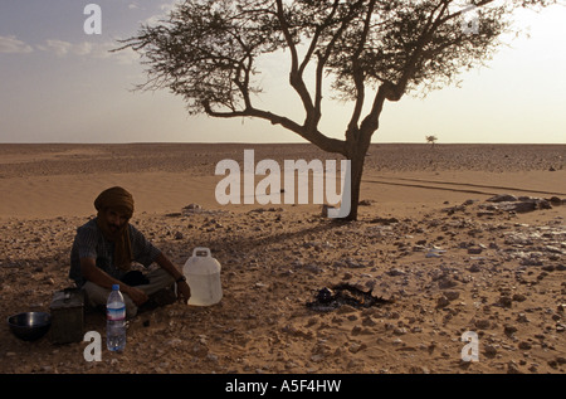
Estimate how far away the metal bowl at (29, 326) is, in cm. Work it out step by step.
Endpoints: (8, 322), (50, 322)
Real size ~ 33.7 cm
Size in the image = 50 - 8 = 42 px
Focal length ~ 530 px
Distance = focal length * real size / size in the image = 530 * 33.7 / 42 = 425.3 cm
